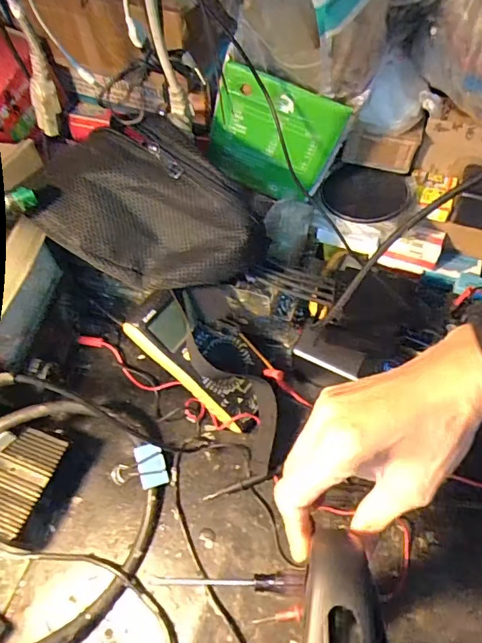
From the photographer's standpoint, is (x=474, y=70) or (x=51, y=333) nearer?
(x=474, y=70)

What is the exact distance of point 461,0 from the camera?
40.6 cm

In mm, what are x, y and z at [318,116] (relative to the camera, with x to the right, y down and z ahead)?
(72, -190, 445)

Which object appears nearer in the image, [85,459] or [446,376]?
[446,376]

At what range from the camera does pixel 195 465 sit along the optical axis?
50.5cm

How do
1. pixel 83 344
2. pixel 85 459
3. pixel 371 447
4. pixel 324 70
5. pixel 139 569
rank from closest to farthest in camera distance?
pixel 371 447, pixel 324 70, pixel 139 569, pixel 85 459, pixel 83 344

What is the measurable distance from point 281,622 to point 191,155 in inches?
16.43

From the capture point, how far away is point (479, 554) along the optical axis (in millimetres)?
439

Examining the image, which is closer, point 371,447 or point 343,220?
point 371,447

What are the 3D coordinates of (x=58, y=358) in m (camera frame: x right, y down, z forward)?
(-0.207, 0.042, 0.545)

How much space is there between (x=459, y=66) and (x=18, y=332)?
47.8 cm

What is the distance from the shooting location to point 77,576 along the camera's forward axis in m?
0.45

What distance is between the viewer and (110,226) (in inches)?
16.55

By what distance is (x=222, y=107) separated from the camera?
0.47 m

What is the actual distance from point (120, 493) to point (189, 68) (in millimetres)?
416

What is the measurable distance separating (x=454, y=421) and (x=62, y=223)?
339 mm

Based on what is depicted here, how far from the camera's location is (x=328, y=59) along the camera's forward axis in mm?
385

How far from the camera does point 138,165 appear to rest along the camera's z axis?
43.0 centimetres

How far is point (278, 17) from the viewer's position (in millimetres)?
374

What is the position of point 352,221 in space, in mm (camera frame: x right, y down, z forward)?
(127, -114, 546)

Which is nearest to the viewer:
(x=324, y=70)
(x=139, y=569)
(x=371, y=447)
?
(x=371, y=447)

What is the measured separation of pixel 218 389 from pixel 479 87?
36.1cm

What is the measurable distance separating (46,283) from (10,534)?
246 mm
